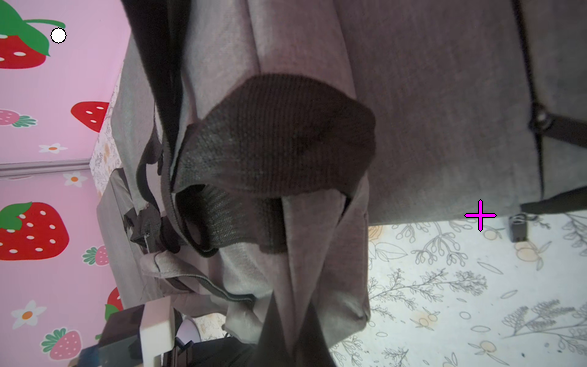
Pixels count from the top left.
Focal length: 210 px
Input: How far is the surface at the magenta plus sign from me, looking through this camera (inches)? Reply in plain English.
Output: The surface at the magenta plus sign lies at roughly 4.5 in from the camera.
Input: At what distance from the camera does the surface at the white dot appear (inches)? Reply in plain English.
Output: Judging by eye, the surface at the white dot is 16.0 in from the camera.
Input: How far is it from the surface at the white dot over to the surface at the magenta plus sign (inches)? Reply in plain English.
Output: The real-world distance between the surface at the white dot and the surface at the magenta plus sign is approximately 27.5 in.
